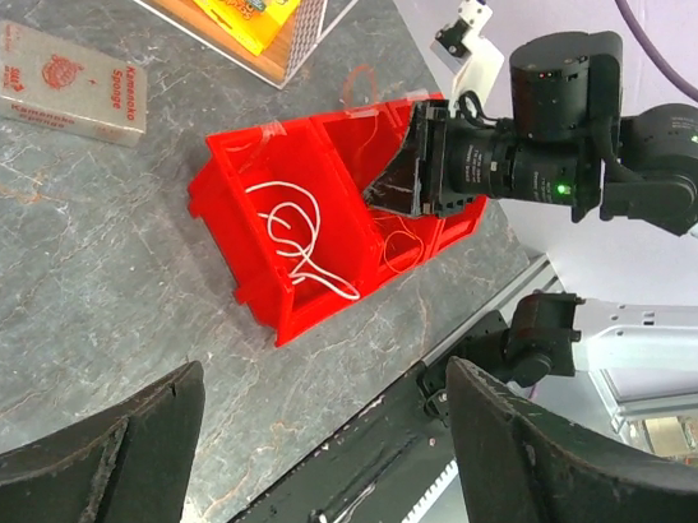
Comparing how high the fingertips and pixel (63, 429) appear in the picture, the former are higher.
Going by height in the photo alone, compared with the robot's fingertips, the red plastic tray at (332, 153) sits higher.
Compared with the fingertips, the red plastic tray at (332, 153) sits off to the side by 6 millimeters to the right.
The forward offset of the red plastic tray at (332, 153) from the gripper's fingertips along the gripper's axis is 335 millimeters.
